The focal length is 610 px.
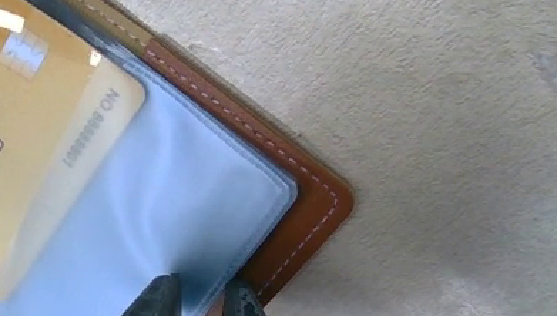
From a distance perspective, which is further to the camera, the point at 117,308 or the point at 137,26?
the point at 117,308

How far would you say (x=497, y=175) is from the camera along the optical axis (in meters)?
0.13

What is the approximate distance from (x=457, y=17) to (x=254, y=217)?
58 millimetres

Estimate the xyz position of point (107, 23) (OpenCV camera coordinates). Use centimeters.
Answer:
(-3.8, -3.0, 13.5)

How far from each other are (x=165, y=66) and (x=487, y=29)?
66mm

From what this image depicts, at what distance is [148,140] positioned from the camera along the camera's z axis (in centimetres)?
13.8

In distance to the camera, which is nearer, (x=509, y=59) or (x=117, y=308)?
(x=509, y=59)

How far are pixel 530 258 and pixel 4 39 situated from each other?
0.12m

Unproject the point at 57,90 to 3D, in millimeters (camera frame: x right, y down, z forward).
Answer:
(-50, -15, 137)

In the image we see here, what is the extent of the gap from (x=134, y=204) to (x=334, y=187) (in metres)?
0.05

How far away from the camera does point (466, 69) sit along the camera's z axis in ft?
0.40

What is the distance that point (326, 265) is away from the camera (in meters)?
0.14

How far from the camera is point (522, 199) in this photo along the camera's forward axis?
12.6cm

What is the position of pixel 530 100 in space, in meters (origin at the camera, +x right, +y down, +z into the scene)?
(0.047, -0.011, 0.120)

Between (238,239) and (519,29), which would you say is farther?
(238,239)

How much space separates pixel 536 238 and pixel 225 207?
2.59 inches

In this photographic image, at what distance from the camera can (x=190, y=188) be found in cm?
13.9

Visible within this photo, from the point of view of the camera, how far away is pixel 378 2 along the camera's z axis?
0.397 feet

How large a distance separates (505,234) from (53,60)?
104 millimetres

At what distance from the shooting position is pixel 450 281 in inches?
5.39

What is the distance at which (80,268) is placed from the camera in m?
0.15
